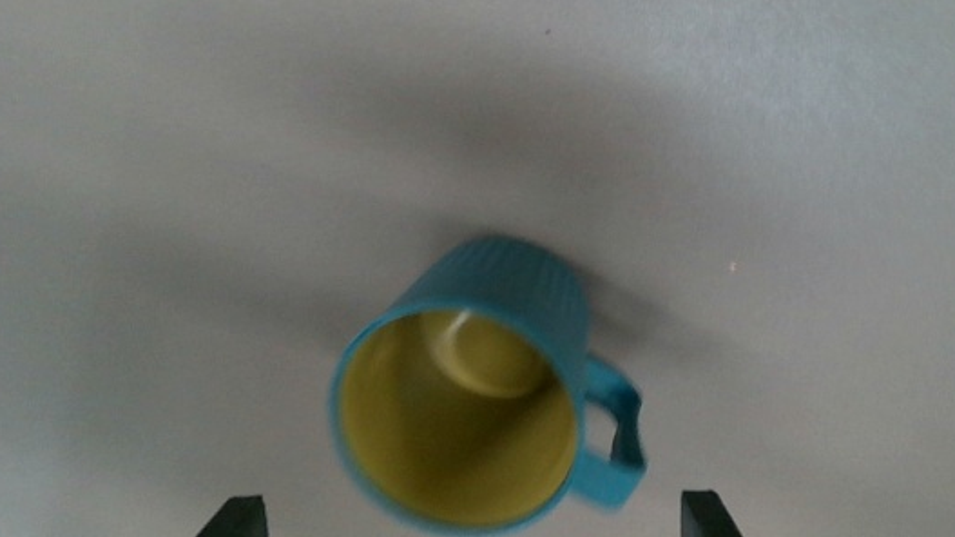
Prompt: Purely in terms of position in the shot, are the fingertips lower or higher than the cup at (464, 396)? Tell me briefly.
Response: The fingertips are lower in the shot.

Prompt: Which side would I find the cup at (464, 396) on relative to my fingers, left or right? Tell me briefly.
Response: From what I can see, left.

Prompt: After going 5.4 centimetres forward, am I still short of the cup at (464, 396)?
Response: Yes

